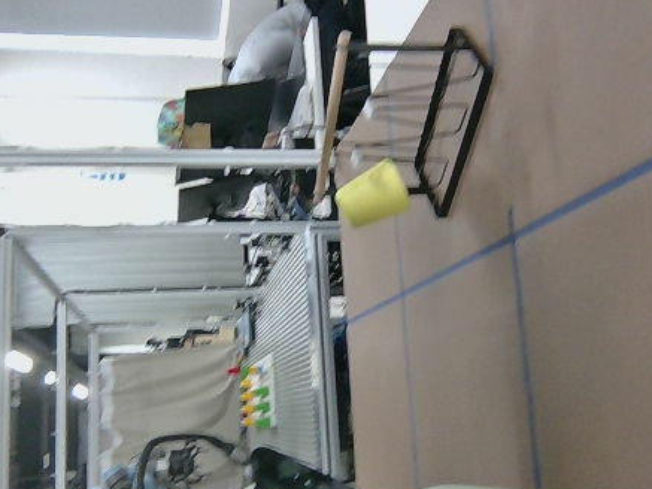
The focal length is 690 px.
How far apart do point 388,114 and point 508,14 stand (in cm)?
44.7

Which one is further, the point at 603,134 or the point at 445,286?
the point at 445,286

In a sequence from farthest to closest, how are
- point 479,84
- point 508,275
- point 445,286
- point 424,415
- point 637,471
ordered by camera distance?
point 424,415, point 445,286, point 479,84, point 508,275, point 637,471

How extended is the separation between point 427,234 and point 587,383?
17.27 inches

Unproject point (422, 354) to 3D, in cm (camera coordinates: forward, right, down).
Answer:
(109.1, 15.4, 17.4)

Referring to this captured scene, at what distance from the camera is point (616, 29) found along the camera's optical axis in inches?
24.14

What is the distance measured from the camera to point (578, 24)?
66.9 centimetres

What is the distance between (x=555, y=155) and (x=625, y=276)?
162 millimetres

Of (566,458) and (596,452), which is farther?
(566,458)

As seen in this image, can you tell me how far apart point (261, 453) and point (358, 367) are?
3.265 feet

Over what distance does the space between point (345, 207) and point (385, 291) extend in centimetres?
39.2

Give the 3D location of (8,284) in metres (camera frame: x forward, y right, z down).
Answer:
(2.091, -0.975, 0.121)

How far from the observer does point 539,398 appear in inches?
29.36

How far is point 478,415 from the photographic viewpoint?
2.941ft

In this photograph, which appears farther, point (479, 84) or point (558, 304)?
point (479, 84)

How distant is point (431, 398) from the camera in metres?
1.06

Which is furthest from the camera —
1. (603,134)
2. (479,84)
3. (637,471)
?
(479,84)

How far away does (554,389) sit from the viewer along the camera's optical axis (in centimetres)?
71.9

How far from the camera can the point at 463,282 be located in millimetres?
939

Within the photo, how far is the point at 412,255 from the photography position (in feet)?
3.71

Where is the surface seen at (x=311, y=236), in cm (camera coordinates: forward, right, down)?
(226.7, -4.9, -2.6)

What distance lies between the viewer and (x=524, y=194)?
0.77 m

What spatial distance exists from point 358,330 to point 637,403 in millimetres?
894
